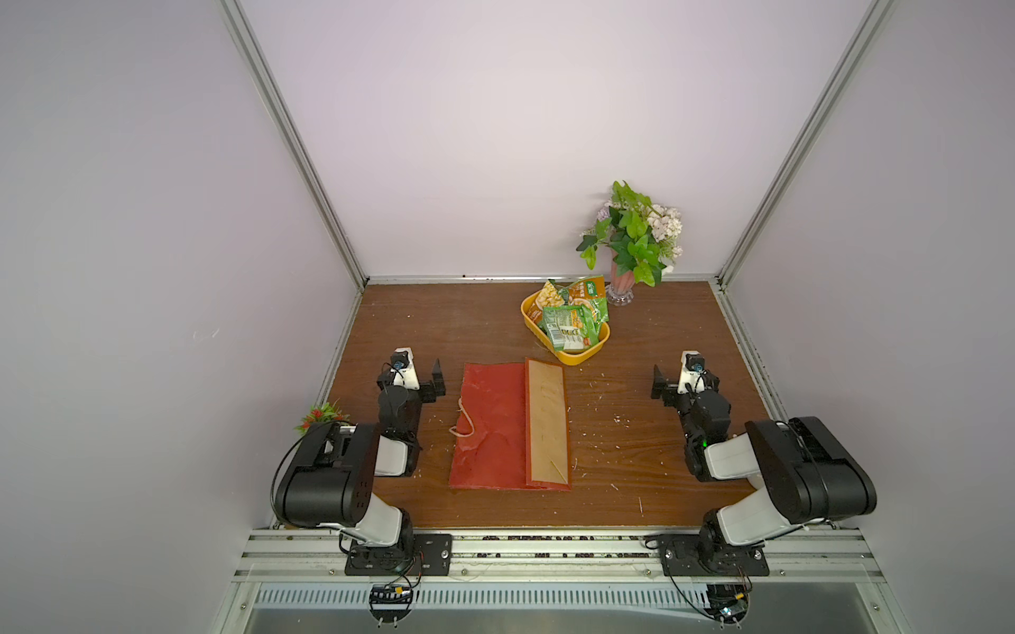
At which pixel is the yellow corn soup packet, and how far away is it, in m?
(550, 295), 1.080 m
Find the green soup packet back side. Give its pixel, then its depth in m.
(569, 328), 1.030 m
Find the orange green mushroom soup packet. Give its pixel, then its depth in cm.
(590, 292), 105.3 cm
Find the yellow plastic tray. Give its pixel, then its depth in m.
(570, 359), 0.996 m
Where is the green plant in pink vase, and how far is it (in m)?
(640, 234), 0.903 m
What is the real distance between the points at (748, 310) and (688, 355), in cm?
53.6
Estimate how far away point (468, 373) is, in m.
0.99
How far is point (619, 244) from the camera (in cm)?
90.8
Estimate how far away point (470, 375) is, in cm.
98.8
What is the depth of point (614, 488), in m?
0.83
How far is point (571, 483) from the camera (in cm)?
83.6
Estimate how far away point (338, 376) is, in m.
1.03
